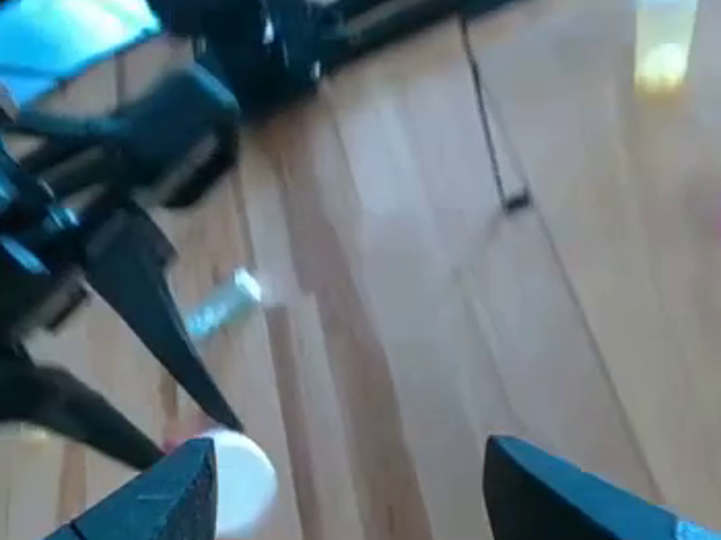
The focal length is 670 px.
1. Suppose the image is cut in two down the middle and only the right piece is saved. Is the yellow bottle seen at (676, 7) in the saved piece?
yes
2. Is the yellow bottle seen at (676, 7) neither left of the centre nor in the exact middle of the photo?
yes
